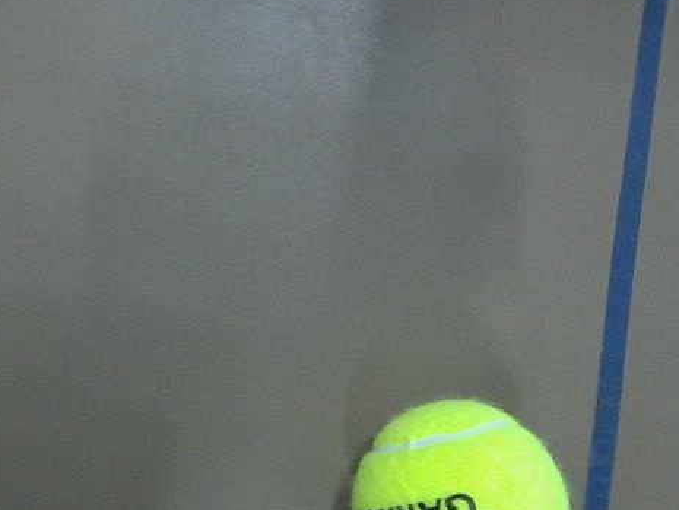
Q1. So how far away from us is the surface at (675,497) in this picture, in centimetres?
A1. 27.7 cm or so.

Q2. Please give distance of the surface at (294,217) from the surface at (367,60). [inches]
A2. Straight line: 2.8 in.

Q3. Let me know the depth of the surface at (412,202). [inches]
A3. About 10.6 in.

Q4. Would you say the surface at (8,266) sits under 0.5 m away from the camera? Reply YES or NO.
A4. YES

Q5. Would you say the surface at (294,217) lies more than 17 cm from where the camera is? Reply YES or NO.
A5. YES

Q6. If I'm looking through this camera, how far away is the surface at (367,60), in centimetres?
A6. I'd say 26.9 cm.

